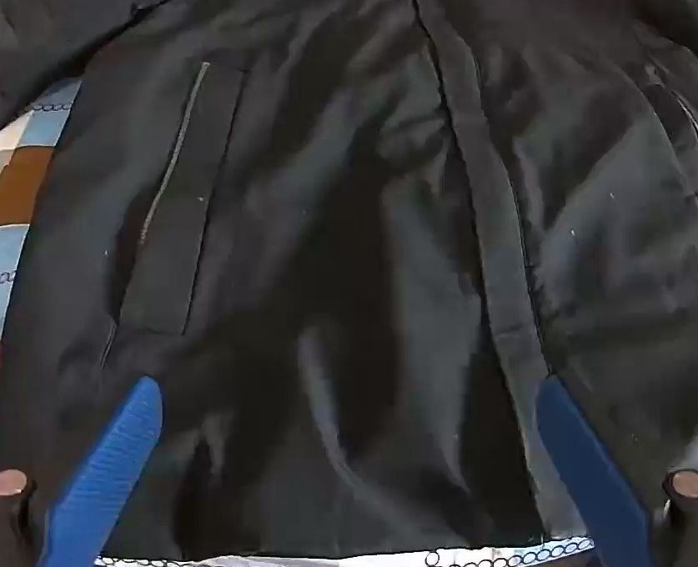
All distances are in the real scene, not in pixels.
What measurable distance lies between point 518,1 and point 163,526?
0.444 m

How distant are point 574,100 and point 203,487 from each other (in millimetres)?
309

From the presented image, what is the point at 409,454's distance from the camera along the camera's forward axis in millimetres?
193

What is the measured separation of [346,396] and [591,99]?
0.834ft

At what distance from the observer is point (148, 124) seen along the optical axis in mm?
267

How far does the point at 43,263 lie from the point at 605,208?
0.299 m

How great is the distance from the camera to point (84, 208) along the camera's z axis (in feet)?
0.779

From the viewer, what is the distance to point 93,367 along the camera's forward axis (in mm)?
206

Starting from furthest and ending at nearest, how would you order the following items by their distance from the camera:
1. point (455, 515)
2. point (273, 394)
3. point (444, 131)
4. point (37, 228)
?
point (444, 131) → point (37, 228) → point (273, 394) → point (455, 515)

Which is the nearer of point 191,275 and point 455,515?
point 455,515

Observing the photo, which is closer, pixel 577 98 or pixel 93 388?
pixel 93 388

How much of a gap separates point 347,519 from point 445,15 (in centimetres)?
34.2

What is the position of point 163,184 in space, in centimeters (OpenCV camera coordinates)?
(-9.9, -5.1, 25.6)

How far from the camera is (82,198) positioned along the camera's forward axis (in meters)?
0.239

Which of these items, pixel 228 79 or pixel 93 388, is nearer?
pixel 93 388

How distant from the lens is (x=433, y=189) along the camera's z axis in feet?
0.844

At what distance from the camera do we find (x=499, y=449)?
19.5cm

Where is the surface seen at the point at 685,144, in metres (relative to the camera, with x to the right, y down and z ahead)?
(0.236, -0.091, 0.292)

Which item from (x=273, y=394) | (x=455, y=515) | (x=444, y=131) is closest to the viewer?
(x=455, y=515)

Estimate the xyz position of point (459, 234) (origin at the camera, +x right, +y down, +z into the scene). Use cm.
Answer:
(5.4, -2.3, 24.6)

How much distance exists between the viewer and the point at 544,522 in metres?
0.179

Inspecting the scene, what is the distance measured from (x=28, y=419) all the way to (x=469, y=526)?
0.617 ft

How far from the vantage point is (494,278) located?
237 mm
